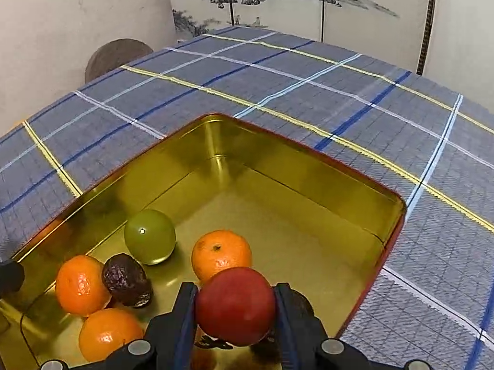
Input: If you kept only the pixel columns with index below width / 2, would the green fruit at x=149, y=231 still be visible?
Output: yes
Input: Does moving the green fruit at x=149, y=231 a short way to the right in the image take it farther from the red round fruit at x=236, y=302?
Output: no
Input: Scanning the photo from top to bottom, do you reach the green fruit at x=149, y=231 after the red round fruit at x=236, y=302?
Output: no
